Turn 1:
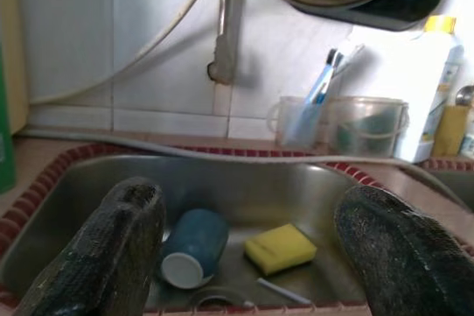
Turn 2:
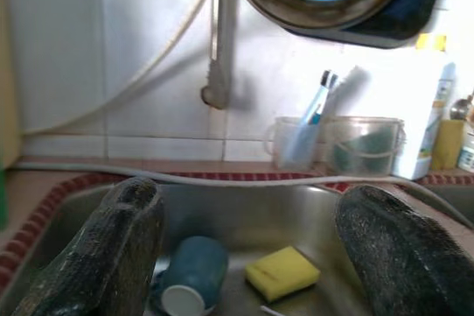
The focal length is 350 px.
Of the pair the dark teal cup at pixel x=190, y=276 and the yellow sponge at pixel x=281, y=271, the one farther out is the yellow sponge.
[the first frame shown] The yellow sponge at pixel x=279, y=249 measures 4 inches across.
